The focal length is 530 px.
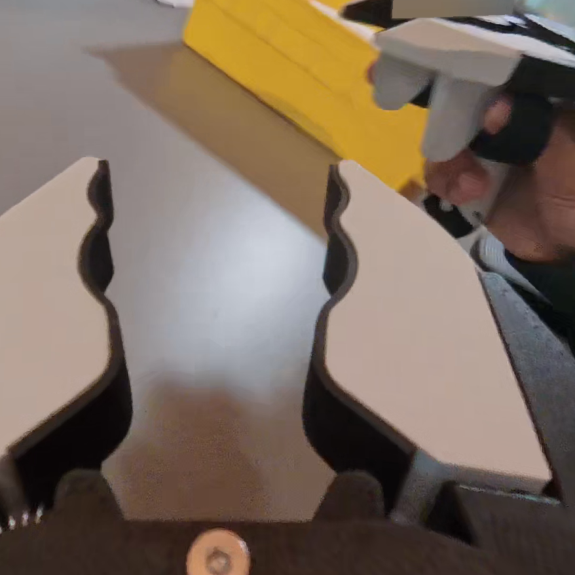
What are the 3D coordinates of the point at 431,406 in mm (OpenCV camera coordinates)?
(18, 14, 75)

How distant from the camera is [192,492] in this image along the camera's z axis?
0.679 ft

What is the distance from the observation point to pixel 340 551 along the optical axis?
0.057 m

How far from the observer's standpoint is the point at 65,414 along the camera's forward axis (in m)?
0.068

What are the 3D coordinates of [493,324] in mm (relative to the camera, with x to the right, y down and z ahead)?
(31, 4, 86)

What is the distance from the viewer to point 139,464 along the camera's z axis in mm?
202

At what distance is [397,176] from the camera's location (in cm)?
47.5

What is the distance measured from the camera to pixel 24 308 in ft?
0.266

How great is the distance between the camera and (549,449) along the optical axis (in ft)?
0.235

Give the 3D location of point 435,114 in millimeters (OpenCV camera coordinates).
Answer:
(64, -78, 232)

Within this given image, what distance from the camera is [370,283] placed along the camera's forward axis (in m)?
0.092

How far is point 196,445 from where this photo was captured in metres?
0.219
